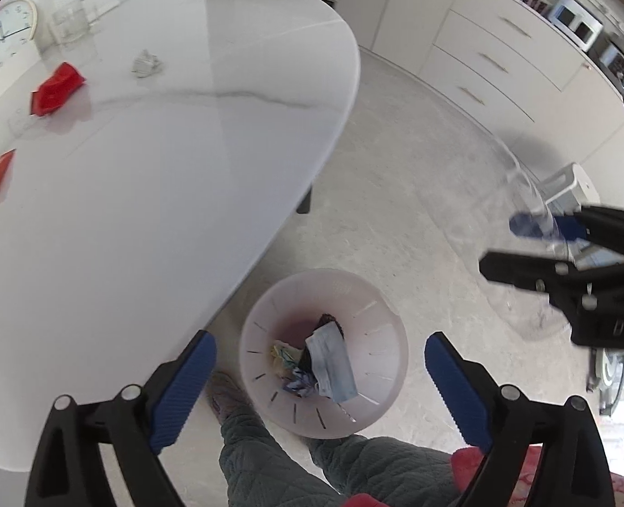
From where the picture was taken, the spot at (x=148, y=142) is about 0.203 m away.
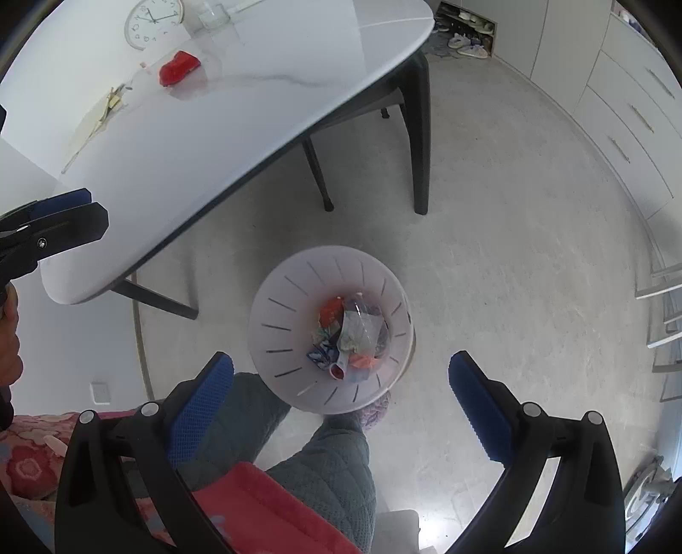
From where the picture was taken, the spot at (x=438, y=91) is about 1.133 m away.
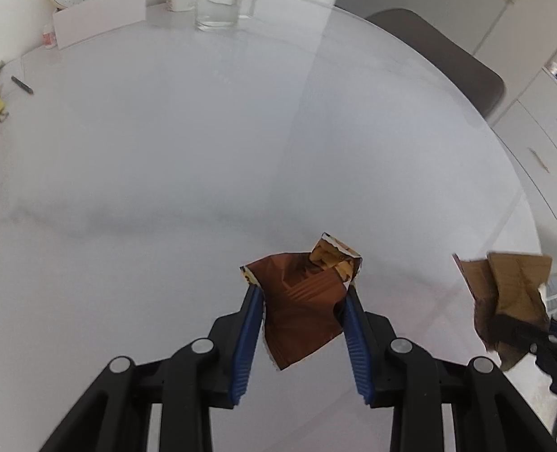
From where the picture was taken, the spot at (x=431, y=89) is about 0.453 m away.
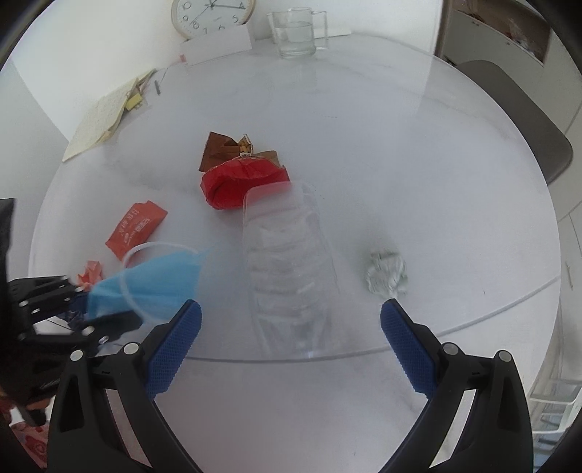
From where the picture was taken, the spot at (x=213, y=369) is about 0.164 m away.
